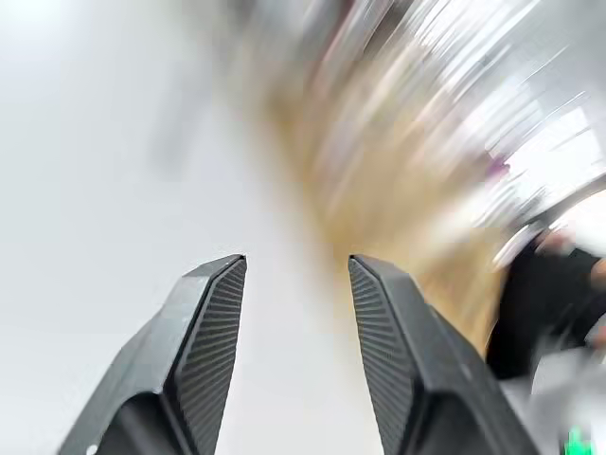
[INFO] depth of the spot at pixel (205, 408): 69mm
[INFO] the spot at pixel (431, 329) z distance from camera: 61mm
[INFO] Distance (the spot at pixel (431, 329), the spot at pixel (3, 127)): 337mm
